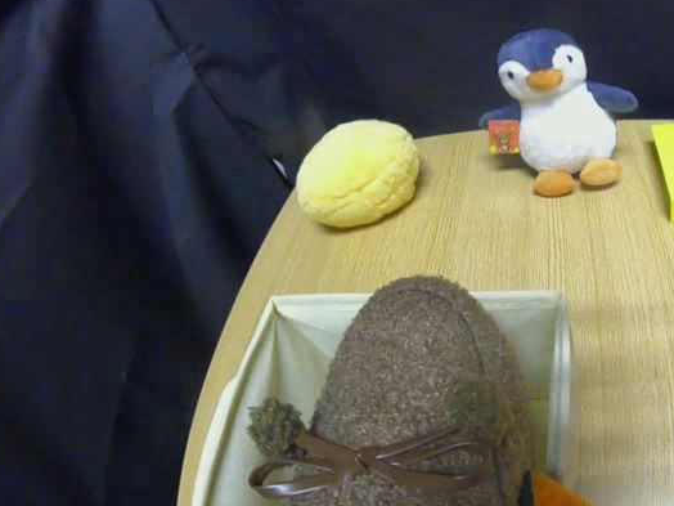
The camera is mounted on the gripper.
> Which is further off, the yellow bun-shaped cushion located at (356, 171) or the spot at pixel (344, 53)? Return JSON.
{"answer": "spot at pixel (344, 53)"}
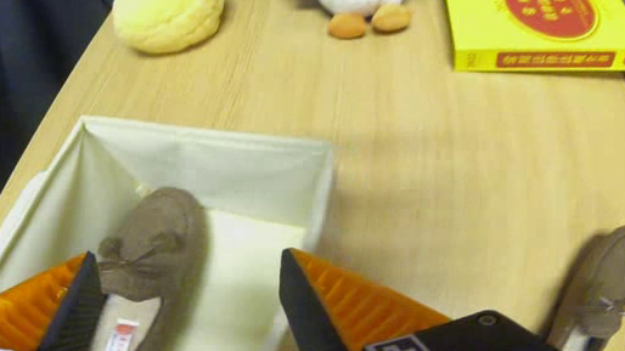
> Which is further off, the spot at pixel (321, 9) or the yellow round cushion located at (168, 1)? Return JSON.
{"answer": "spot at pixel (321, 9)"}
